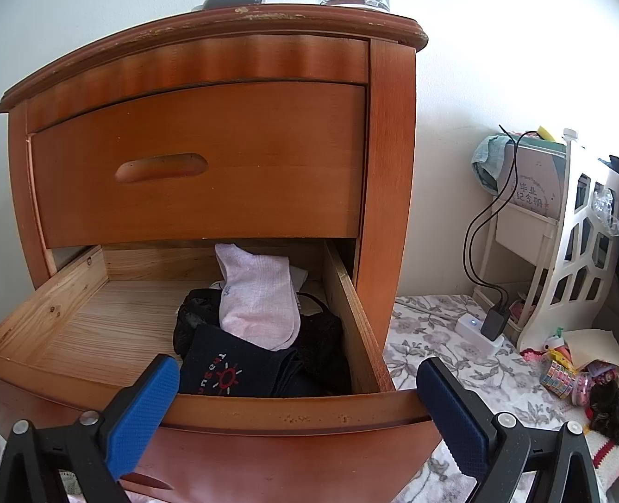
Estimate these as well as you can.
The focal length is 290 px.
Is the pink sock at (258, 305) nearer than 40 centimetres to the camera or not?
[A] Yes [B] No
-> [A]
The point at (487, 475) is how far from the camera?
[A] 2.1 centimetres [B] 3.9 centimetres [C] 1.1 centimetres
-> [B]
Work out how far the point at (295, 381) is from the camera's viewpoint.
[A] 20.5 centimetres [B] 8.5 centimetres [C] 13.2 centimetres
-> [A]
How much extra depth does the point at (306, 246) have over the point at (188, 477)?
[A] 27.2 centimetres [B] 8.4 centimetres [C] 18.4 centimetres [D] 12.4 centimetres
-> [A]
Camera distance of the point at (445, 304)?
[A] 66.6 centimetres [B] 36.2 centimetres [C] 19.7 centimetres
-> [A]
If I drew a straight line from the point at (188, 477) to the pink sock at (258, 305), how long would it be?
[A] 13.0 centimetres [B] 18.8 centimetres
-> [B]
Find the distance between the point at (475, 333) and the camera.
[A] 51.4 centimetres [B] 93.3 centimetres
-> [A]
